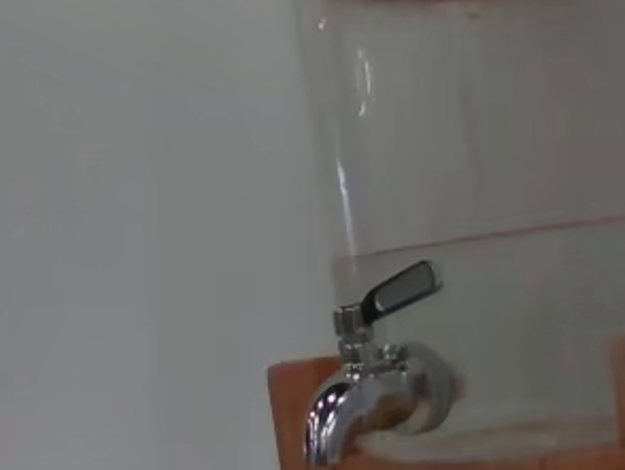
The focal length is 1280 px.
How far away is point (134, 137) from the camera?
799 mm

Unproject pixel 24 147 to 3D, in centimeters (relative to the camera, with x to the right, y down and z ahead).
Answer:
(-18.6, -5.5, 86.9)

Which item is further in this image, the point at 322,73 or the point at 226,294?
the point at 226,294

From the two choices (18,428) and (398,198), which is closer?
(398,198)

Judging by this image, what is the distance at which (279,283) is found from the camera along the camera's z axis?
732 mm

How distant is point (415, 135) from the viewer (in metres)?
0.46

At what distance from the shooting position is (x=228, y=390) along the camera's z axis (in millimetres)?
767

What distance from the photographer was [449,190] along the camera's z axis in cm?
45.7

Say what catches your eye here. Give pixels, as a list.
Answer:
- clear dispenser (513,128)

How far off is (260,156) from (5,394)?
0.30 metres

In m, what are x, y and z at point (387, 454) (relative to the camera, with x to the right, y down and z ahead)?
(0.028, 0.081, 0.471)

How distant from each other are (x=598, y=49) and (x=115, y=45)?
1.341ft

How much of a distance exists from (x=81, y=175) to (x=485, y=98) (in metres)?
0.43

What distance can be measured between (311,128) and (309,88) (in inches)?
0.63

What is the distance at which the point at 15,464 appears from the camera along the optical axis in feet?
2.99

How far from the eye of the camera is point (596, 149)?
1.497 ft

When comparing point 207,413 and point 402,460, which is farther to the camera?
point 207,413

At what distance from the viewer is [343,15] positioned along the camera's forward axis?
1.574 feet
